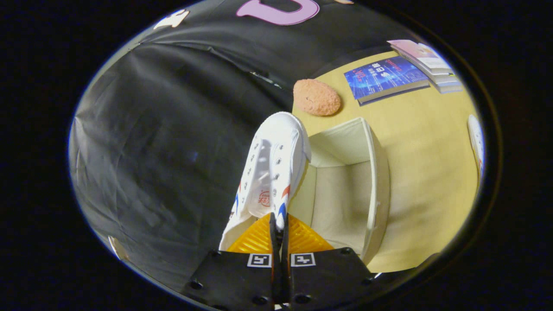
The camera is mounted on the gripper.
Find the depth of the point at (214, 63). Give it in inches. 18.9
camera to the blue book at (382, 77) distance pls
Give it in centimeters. 24.4
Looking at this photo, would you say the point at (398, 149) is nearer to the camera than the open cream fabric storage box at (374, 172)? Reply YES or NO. NO.
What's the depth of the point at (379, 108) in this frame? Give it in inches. 11.1
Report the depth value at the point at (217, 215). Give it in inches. 17.9
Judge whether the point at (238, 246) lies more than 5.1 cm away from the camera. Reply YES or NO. YES.
